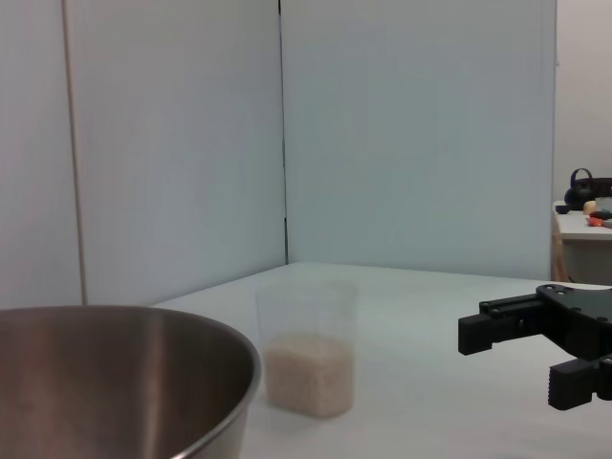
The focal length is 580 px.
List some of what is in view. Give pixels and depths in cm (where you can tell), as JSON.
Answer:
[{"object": "rice", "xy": [308, 375], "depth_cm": 37.7}, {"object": "cup", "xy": [308, 325]}, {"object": "dark kettle", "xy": [579, 188], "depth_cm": 190.0}, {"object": "side table", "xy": [578, 225], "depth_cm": 156.6}]

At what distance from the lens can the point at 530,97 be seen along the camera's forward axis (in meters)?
0.738

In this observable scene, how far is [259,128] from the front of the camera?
86.5 cm

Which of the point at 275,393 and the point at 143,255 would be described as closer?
the point at 275,393

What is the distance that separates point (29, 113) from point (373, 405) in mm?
413

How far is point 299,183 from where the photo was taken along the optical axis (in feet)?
3.019

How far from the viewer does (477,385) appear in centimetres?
42.1

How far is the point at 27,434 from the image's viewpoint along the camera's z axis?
27.5 centimetres

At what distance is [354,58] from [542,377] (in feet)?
1.826

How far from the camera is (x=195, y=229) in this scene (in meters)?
0.756

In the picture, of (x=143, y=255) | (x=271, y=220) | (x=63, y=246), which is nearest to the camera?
(x=63, y=246)

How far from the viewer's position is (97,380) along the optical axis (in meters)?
0.302

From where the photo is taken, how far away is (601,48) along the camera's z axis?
77.11 inches

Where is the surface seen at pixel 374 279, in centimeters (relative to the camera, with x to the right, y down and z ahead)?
(10.1, 6.5, 78.8)

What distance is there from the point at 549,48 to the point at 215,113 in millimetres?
426

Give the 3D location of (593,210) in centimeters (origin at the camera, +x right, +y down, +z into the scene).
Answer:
(88.3, -6.4, 177.0)

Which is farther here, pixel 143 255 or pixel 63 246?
pixel 143 255

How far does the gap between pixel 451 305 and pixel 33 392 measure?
470 mm
